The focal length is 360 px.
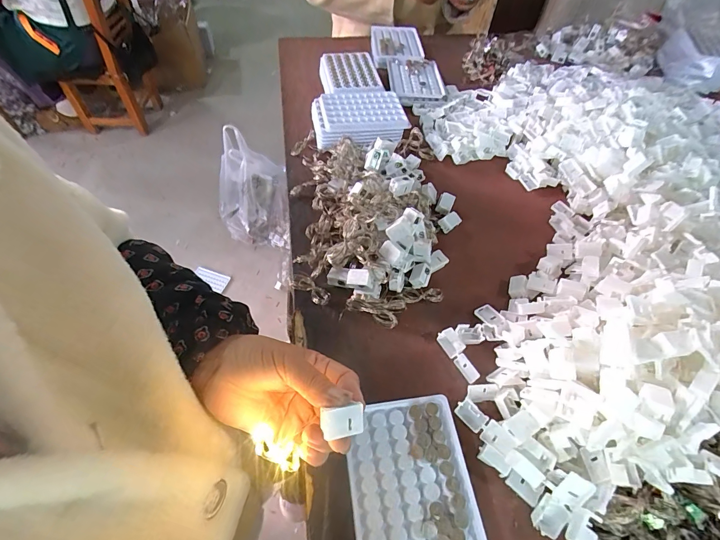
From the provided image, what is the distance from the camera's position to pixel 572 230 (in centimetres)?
46.6

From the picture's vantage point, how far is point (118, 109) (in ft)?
5.491

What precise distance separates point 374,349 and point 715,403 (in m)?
0.282

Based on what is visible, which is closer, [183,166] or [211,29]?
[183,166]

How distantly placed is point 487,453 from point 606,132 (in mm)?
464

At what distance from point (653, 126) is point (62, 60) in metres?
1.860

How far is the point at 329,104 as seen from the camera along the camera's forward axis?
54.4cm

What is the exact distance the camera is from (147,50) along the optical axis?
1521 mm

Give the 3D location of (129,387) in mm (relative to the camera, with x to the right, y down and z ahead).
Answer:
(-141, 72, 219)

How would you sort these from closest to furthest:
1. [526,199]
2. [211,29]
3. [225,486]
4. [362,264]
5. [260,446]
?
[260,446] < [225,486] < [362,264] < [526,199] < [211,29]

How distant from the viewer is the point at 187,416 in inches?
9.56

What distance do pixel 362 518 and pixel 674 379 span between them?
0.901 ft

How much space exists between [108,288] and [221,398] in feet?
0.347

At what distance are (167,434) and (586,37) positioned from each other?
3.060 ft

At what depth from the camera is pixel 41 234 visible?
0.191m

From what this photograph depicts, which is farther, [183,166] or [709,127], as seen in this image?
[183,166]

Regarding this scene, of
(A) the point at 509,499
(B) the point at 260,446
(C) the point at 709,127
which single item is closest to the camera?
(B) the point at 260,446

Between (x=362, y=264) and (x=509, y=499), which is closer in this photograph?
(x=509, y=499)

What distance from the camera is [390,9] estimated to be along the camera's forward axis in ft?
2.533

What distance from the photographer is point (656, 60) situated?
0.708 m

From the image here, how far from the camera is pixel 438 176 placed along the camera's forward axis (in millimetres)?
524

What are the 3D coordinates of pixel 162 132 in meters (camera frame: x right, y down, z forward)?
(-0.947, -0.658, 1.714)

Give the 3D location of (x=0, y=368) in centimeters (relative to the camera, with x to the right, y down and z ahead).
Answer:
(-13.4, 3.7, 13.3)
